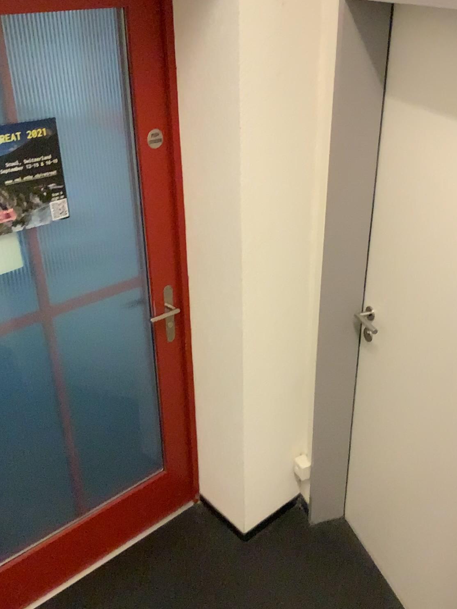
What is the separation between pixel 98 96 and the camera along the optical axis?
205 cm

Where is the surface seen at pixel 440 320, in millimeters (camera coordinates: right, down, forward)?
(604, 47, 1848)

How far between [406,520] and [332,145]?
1286 mm

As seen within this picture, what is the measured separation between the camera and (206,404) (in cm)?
249

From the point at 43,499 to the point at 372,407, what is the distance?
4.06 ft

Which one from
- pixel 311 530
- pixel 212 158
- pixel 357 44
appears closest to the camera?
pixel 357 44

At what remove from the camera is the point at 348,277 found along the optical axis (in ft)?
7.28

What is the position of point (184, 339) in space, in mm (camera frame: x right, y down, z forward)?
(-160, 129, 2414)

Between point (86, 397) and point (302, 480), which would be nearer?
point (86, 397)

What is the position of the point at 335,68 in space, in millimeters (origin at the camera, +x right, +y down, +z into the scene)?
(310, -681, 1894)

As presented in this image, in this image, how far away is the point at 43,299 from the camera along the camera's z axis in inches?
81.0

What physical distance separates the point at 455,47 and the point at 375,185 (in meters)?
0.54

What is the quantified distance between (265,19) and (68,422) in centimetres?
145

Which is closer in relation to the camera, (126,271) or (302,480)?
(126,271)

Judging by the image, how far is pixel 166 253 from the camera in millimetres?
2305

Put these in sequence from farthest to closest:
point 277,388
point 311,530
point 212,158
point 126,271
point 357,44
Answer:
point 311,530, point 277,388, point 126,271, point 212,158, point 357,44

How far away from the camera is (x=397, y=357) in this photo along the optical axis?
2127mm

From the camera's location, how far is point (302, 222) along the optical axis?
221cm

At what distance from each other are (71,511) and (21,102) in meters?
1.50

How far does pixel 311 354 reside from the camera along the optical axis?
2443mm

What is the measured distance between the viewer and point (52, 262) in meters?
2.04

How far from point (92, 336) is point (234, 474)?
0.78 meters
